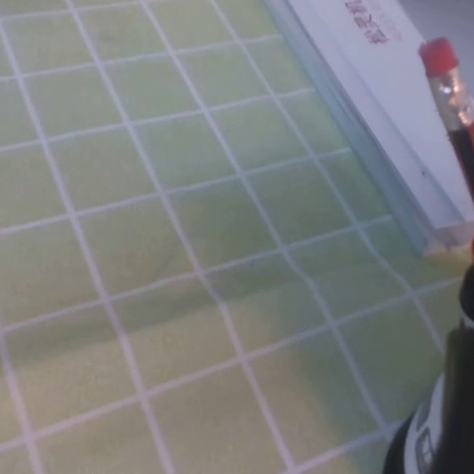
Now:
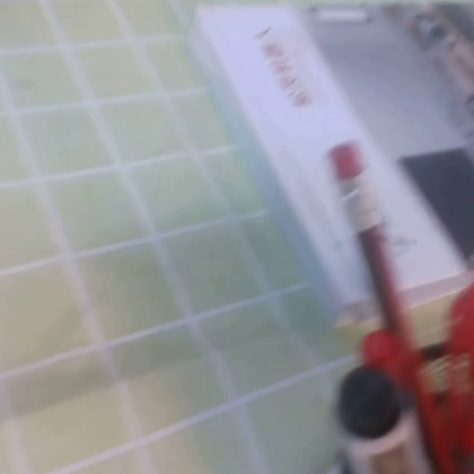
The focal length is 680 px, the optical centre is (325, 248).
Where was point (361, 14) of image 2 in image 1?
out of view
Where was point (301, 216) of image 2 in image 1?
[386, 146]
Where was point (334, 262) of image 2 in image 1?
[422, 188]
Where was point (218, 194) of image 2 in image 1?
[300, 134]
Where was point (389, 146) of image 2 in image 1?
[471, 78]
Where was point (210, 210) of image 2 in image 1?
[293, 149]
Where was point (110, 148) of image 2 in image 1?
[193, 93]
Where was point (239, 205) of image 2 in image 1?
[321, 144]
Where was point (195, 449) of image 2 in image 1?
[295, 368]
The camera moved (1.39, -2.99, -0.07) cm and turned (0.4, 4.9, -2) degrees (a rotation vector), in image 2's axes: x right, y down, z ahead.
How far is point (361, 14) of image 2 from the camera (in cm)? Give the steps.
In image 1: out of view, so can't triangulate
Depth by eye: about 44.4 cm
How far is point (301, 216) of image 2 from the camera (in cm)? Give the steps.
In image 1: (386, 146)
Lens distortion: small
Without the rotation = (386, 146) rotated by (-0.4, -4.9, 2) degrees = (331, 152)
Parallax in y = 152 - 216 = -64 px
Pixels from centre = 152 - 248 = -96 px
Depth = (focal length * move down - pixels from centre * move ahead) / parallax = (680 * (-2.99) - (-96) * (-0.07)) / (-64) = (-2033.2 - 6.72) / (-64) = -2039.92 / (-64) = 31.9 cm
